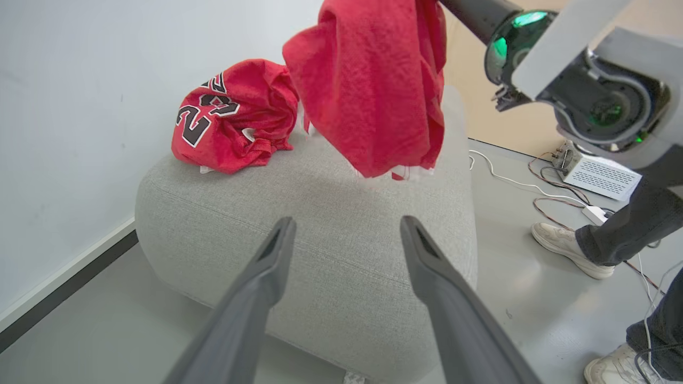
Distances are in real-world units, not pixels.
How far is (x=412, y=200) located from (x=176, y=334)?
0.53 metres

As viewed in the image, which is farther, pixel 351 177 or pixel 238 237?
pixel 351 177

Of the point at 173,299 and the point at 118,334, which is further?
the point at 173,299

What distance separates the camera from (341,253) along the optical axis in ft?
1.11

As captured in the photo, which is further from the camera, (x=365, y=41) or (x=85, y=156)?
(x=85, y=156)

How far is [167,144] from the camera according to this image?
660 millimetres

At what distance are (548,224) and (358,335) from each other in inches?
37.83

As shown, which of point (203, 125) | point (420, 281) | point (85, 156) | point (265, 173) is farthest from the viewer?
point (85, 156)

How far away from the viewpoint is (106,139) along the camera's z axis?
0.51 meters

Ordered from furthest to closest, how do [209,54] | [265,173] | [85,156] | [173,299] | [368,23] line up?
[209,54] → [173,299] → [85,156] → [265,173] → [368,23]

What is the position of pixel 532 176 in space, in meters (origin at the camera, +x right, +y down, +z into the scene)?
(1.025, -0.148, 1.380)

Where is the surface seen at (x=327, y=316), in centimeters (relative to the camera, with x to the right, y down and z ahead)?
(-2.0, 15.5, 35.4)

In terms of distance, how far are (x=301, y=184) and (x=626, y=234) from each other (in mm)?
920

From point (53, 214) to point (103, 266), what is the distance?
0.586ft

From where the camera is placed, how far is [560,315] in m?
0.73

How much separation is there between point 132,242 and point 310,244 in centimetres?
57.6

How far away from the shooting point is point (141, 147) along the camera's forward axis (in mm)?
592

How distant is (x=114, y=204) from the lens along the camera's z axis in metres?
0.57

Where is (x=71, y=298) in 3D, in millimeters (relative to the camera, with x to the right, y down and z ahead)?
(-583, 206, 527)

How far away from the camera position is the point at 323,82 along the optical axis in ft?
0.63

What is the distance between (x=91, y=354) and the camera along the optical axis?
45.9 cm

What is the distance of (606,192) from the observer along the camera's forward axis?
4.323 feet

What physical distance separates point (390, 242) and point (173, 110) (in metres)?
0.63
